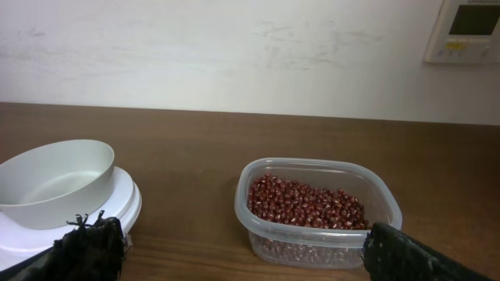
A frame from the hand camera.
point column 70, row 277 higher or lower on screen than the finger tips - lower
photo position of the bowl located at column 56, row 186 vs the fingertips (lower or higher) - higher
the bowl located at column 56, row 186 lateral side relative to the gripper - left
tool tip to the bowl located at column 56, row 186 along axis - 0.187 metres
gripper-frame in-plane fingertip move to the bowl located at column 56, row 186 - 0.240 metres left; 0.112 metres down
